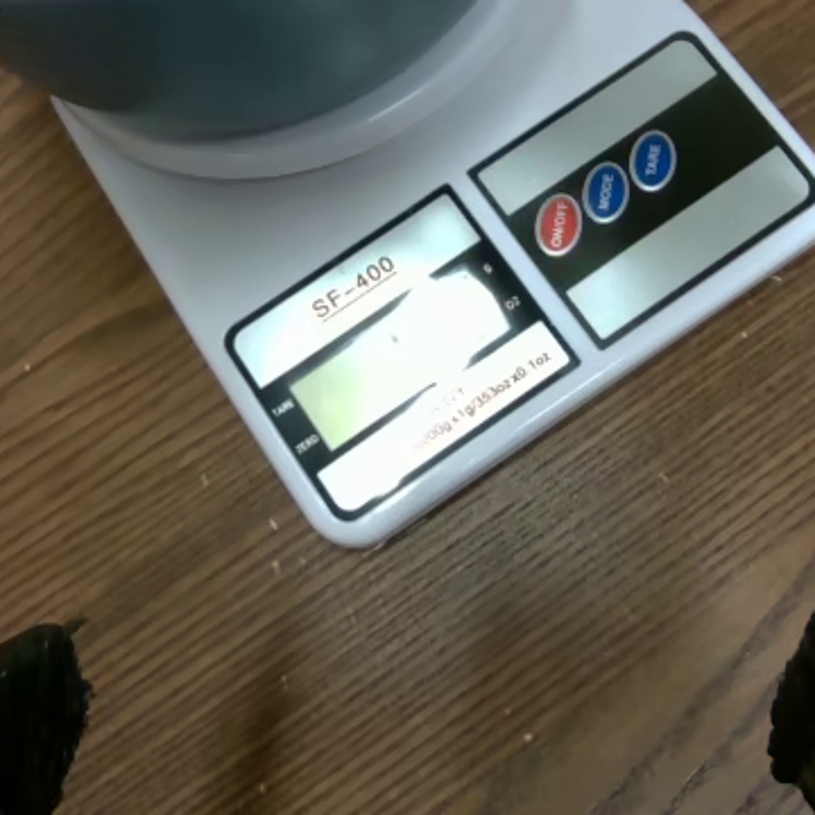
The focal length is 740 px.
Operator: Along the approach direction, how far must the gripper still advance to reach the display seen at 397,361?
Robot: ~3.6 inches.
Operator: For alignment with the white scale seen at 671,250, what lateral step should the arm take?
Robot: 2.2 inches to the right.
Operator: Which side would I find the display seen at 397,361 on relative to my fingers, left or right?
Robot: Left.
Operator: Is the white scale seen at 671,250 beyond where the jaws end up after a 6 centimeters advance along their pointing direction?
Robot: Yes.
